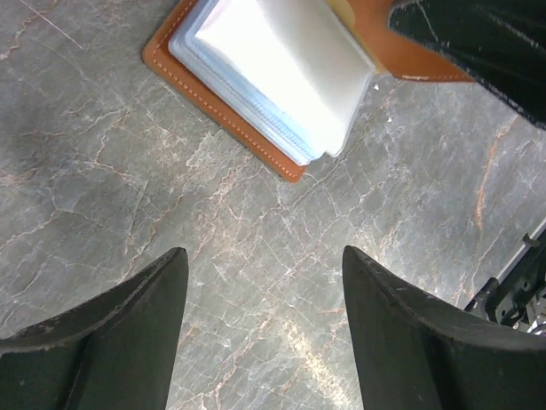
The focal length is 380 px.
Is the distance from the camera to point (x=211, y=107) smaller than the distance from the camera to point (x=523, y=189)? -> Yes.
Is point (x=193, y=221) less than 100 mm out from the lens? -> No.
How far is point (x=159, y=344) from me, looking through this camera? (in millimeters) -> 109 mm.
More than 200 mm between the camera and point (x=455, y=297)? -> Yes.
